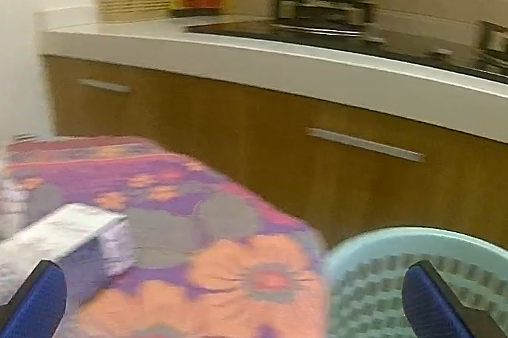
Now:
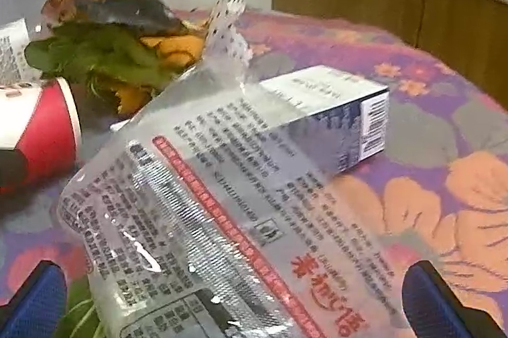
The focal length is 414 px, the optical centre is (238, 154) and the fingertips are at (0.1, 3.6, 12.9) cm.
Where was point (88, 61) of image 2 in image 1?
out of view
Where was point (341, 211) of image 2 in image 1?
[85, 329]
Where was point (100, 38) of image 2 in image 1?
out of view
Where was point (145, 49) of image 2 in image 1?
out of view
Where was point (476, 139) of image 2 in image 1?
[217, 229]
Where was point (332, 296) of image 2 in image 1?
out of view
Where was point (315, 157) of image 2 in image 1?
[74, 284]
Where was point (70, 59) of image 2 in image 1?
out of view
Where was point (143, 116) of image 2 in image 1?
out of view
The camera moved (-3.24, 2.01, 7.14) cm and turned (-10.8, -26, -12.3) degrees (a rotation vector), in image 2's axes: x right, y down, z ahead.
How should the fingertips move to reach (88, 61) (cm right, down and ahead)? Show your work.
In image 1: out of view, so can't triangulate
Estimated depth ≈ 23.1 cm
Right of the camera ≈ -9.0 cm
Down from the camera ≈ -5.6 cm
Offset = (right, down, depth) - fingertips = (-9.0, -5.6, 23.1) - (0.1, 3.6, 12.9) = (-9.1, -9.2, 10.2) cm
If I closed now, would that point be between the fingertips? no
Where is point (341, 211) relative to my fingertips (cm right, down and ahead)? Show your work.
In image 1: (85, 329)
Lens distortion: too large to triangulate
Estimated depth ≈ 13.6 cm
Right of the camera = (x - centre x) · depth / focal length = (341 - 238) · 13.6 / 414 = 3.4 cm
Down from the camera = (y - centre y) · depth / focal length = (211 - 154) · 13.6 / 414 = 1.9 cm
Offset = (right, down, depth) - fingertips = (3.4, 1.9, 13.6) - (0.1, 3.6, 12.9) = (3.3, -1.7, 0.7) cm
If I closed now, would that point be between the fingertips? maybe
